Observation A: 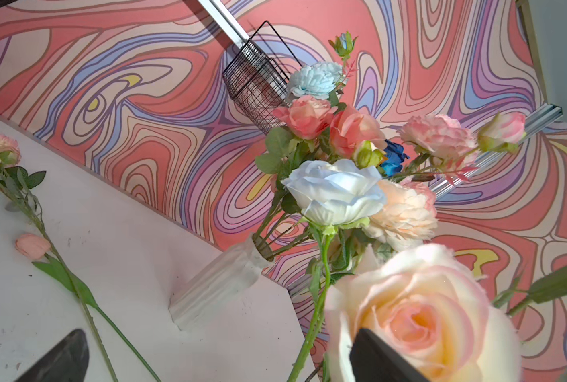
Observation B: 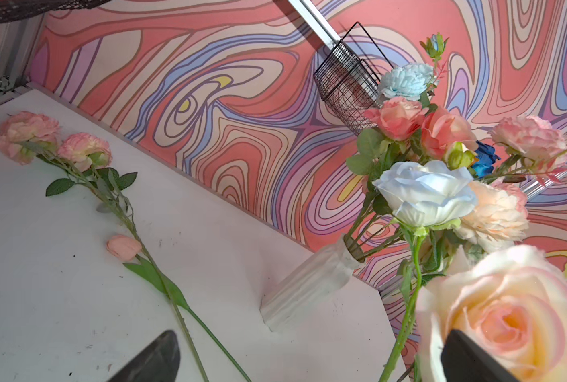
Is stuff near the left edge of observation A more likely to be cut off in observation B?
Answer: no
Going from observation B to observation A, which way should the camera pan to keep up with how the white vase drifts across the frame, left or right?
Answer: left
